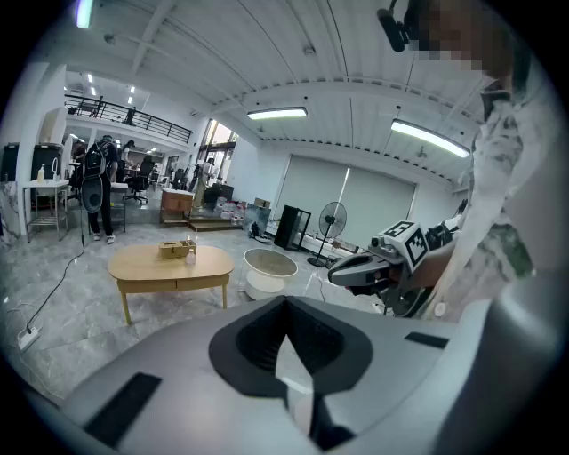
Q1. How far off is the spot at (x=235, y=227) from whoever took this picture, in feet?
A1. around 12.5 feet

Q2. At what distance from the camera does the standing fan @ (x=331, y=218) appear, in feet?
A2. around 9.5 feet

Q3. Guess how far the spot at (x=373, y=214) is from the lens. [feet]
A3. around 10.1 feet

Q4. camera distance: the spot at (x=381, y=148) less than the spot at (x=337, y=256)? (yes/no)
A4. yes

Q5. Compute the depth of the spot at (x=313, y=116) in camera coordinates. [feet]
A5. around 7.3 feet

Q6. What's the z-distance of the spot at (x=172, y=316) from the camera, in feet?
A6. around 2.8 feet

